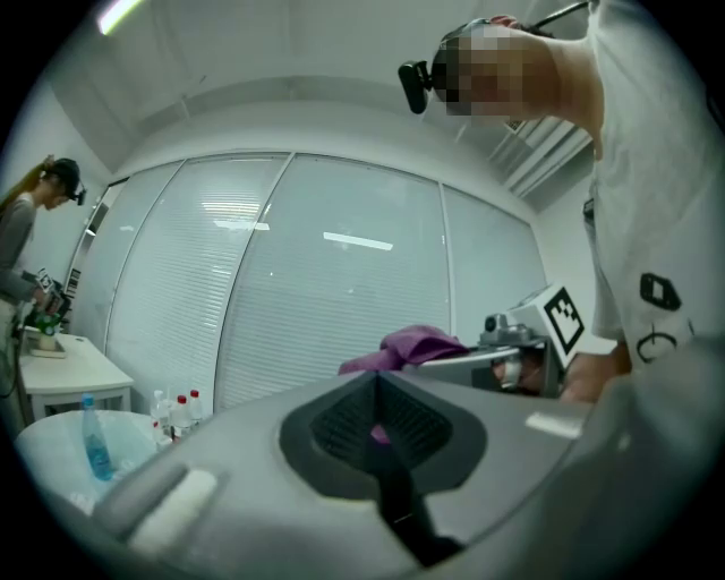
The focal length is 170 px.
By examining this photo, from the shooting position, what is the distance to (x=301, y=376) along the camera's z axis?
2.088 ft

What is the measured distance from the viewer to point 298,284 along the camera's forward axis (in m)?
0.746

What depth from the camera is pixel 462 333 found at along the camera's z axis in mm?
841

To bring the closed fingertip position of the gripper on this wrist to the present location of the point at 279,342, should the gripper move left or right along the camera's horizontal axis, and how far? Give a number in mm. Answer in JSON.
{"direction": "left", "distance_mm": 360}

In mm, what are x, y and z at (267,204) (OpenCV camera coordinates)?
(-536, -478, 834)

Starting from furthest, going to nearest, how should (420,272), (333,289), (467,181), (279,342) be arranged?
(467,181) → (420,272) → (333,289) → (279,342)

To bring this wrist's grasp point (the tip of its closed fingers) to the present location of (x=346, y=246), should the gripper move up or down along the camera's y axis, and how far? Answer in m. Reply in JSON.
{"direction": "up", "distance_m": 0.270}

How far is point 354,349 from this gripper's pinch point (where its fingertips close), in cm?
63.5

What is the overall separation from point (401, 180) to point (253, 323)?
1.233 meters

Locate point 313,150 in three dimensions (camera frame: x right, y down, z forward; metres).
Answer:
(-0.357, -0.996, 1.000)

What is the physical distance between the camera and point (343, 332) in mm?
723

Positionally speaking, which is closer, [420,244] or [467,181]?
[420,244]

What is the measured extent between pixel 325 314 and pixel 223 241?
0.657 metres

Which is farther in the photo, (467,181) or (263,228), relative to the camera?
(467,181)

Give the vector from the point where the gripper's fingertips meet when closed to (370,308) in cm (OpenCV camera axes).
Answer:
(2.7, 3.5, 66.6)

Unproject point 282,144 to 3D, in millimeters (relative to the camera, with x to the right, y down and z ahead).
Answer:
(-599, -1080, 979)

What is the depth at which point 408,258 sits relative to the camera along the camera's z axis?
889 millimetres

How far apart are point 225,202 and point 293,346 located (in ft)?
3.035

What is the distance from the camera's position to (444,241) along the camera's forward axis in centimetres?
97.2

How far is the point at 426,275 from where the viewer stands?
88.0 cm

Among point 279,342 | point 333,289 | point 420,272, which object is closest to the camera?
point 279,342

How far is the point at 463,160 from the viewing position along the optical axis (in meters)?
1.262

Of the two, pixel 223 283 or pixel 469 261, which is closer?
pixel 223 283

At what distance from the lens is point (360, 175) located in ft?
3.315

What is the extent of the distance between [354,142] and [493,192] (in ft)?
4.208

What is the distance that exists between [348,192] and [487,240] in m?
1.021

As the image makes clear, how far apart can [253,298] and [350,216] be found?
25.39 inches
